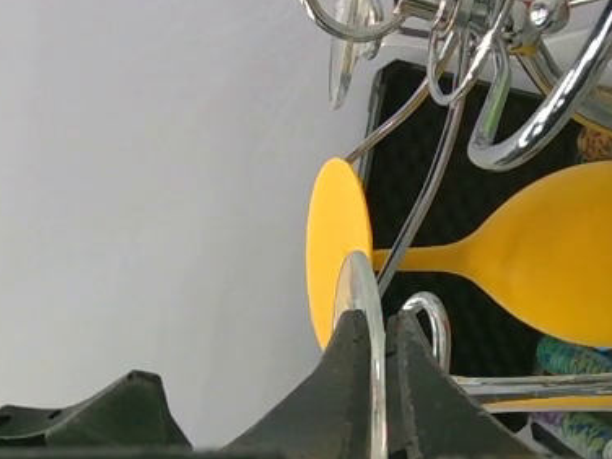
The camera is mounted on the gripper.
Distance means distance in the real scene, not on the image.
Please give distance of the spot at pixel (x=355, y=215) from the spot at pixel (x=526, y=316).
Roughly 9.3 cm.
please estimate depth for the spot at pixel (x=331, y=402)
9.4 cm, roughly.
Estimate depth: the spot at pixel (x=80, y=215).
The depth is 67.9 cm.
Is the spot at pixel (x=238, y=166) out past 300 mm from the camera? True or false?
True.
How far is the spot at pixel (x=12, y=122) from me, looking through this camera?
The spot at pixel (x=12, y=122) sits about 66.2 cm away.
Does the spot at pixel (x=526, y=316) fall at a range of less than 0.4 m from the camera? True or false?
True.
